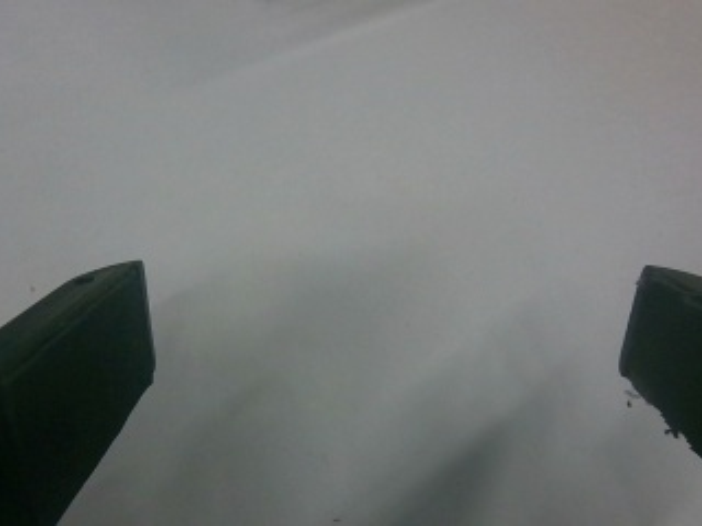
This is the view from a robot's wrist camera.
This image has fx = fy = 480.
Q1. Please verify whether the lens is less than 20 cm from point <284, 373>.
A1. yes

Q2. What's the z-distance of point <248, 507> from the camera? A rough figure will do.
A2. approximately 11 cm

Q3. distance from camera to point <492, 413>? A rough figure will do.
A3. approximately 12 cm

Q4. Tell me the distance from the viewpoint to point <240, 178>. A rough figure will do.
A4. approximately 16 cm

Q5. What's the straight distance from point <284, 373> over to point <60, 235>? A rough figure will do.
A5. approximately 8 cm

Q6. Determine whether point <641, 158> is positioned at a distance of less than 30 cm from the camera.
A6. yes

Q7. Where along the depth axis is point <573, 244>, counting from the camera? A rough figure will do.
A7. approximately 16 cm

